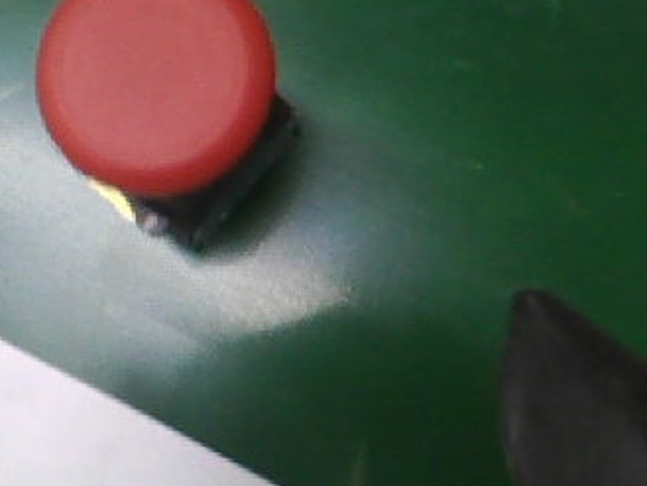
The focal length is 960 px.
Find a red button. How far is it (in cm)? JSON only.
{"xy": [154, 52], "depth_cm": 14.5}
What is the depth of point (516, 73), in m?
0.217
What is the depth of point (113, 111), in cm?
14.4
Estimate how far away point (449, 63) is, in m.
0.219
